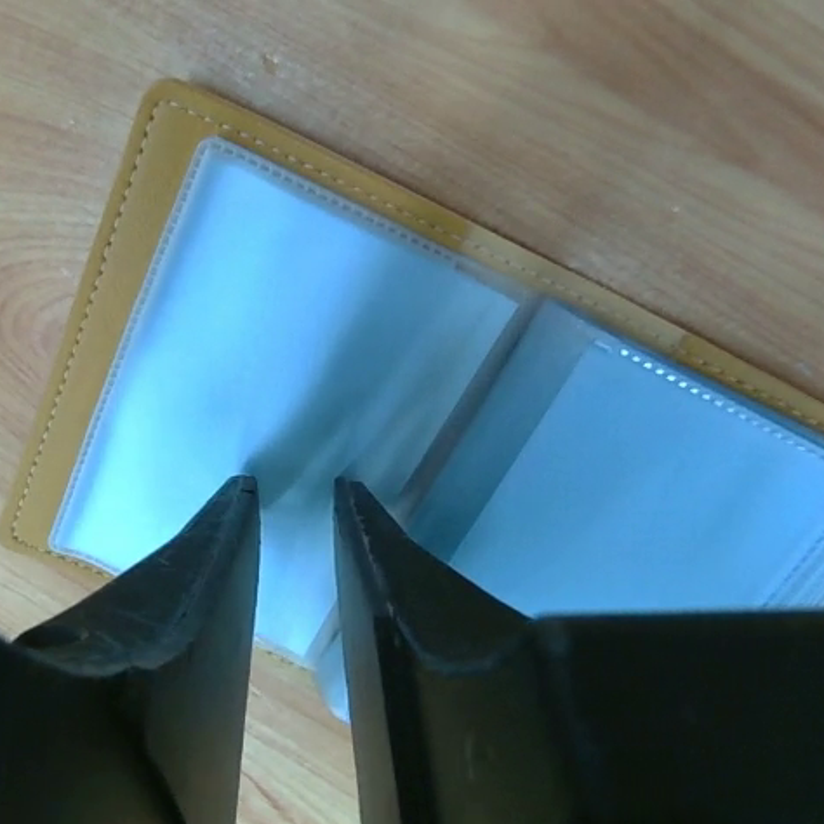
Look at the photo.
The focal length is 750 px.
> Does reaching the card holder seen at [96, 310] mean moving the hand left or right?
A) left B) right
A) left
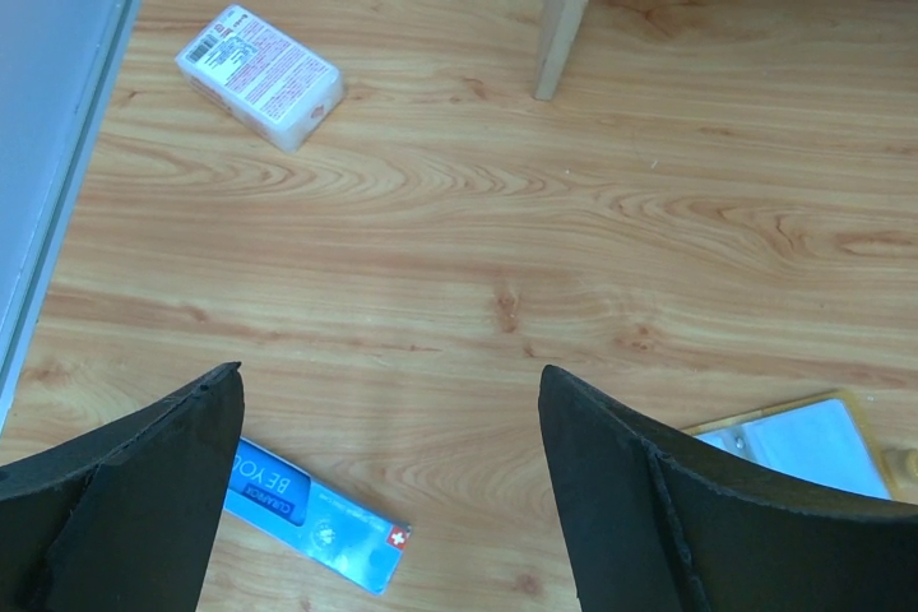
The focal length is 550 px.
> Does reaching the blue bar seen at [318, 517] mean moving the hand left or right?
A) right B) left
B) left
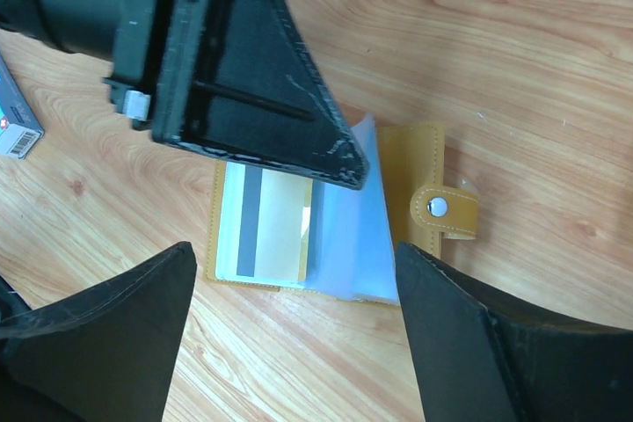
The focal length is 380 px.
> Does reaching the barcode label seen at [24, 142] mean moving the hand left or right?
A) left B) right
A) left
